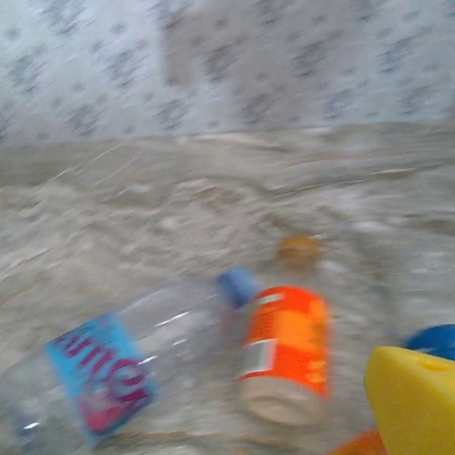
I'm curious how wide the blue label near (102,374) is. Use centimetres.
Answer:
Around 4.8 centimetres
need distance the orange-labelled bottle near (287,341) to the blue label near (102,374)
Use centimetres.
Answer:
Around 12.0 centimetres
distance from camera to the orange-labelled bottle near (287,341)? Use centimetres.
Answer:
Around 24.4 centimetres
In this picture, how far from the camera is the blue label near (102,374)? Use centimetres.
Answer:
Around 22.0 centimetres
